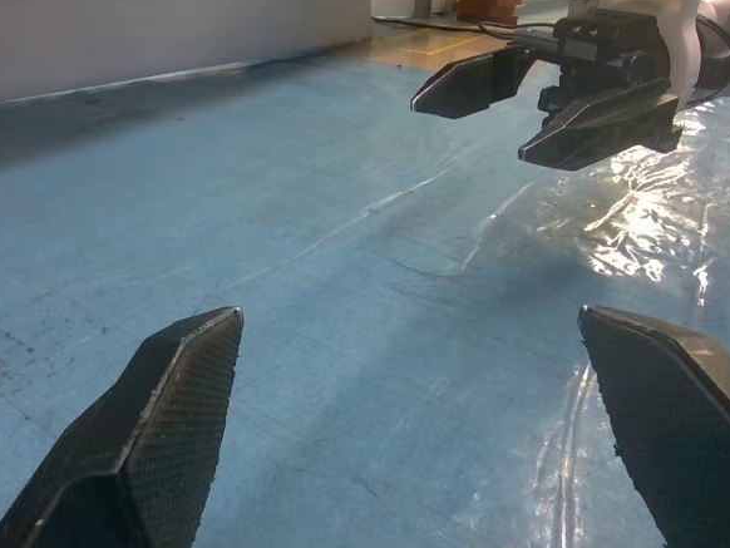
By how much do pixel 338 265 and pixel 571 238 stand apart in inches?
5.18

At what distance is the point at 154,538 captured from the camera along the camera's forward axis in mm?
63

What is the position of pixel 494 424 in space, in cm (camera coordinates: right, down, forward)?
(4.3, 4.9, 16.1)

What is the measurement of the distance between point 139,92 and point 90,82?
0.225 ft

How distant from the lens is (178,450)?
7.1 centimetres

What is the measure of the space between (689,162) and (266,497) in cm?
39.5

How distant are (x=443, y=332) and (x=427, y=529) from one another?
0.086m

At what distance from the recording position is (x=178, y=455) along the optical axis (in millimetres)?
71

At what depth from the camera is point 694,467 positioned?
0.222ft

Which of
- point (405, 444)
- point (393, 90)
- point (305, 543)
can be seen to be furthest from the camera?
point (393, 90)

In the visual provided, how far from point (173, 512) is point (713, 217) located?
1.110 ft

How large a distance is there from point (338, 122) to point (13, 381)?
34.8 centimetres

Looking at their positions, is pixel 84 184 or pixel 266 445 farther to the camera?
pixel 84 184

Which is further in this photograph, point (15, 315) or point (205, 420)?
point (15, 315)

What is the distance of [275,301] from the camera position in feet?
0.726

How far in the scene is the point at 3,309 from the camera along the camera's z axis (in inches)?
8.30

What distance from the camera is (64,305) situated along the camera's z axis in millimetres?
214

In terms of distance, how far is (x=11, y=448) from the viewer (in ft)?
0.499

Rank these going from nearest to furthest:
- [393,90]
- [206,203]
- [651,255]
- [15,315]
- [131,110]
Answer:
1. [15,315]
2. [651,255]
3. [206,203]
4. [131,110]
5. [393,90]

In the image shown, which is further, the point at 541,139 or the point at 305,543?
the point at 541,139

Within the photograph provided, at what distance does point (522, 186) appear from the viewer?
1.099 ft

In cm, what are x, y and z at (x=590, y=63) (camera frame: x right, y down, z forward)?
(10.8, -10.1, 23.7)

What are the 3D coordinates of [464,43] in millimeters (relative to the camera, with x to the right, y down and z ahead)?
(171, -396, 845)
